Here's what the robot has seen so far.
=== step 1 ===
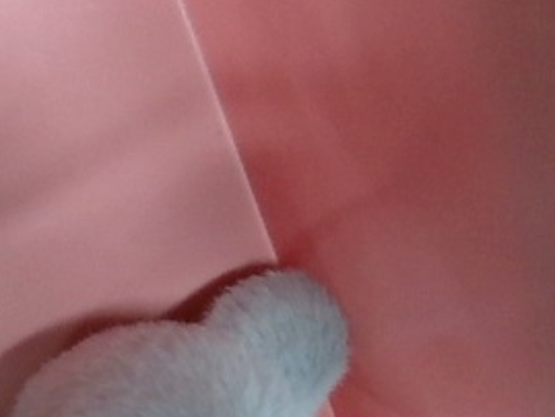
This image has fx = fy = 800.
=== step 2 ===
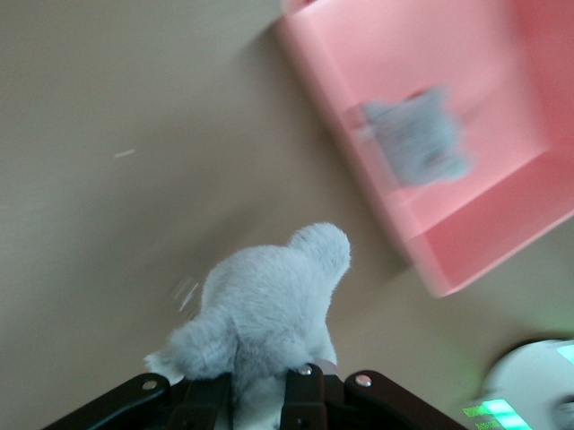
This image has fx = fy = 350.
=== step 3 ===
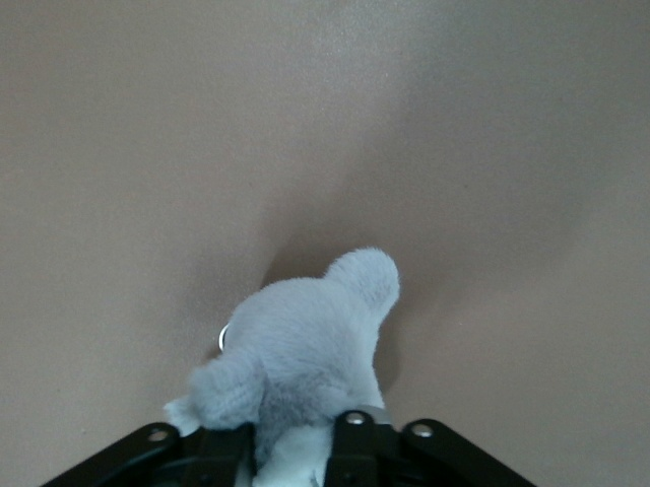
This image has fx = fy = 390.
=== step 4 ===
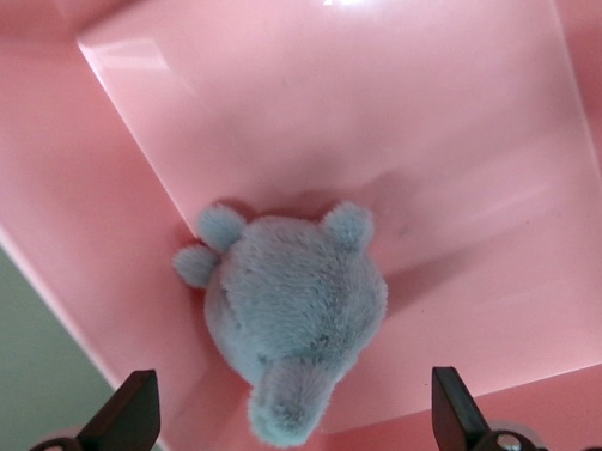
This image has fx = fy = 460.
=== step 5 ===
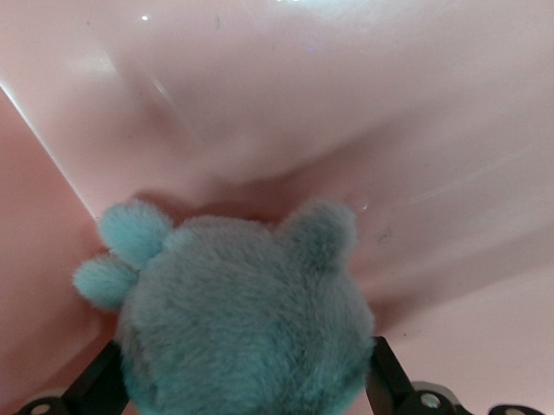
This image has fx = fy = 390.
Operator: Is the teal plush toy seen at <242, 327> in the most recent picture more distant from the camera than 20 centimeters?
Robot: no
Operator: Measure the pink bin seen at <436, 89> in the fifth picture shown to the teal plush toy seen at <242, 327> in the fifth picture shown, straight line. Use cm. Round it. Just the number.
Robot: 10
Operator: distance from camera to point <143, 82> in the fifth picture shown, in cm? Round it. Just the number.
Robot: 14
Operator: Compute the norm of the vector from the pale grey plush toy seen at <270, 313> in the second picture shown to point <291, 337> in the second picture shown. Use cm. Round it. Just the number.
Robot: 1
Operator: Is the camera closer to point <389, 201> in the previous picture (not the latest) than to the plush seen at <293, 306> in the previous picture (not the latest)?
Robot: no
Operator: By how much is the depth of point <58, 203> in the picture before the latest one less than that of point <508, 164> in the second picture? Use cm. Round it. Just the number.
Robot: 23
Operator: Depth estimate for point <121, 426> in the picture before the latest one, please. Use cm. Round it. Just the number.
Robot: 13
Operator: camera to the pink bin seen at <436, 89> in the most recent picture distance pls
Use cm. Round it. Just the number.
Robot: 13
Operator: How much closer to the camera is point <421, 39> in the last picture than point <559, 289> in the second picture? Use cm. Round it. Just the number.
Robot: 41
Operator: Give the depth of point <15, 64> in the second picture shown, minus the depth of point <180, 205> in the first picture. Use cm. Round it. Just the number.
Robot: 12
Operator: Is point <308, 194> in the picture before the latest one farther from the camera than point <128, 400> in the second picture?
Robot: yes
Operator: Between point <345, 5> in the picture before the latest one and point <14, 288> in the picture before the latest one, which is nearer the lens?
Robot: point <345, 5> in the picture before the latest one
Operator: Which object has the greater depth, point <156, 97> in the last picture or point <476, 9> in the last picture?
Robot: point <156, 97> in the last picture
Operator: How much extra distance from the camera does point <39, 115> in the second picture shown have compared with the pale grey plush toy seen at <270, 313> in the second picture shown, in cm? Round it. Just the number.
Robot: 18
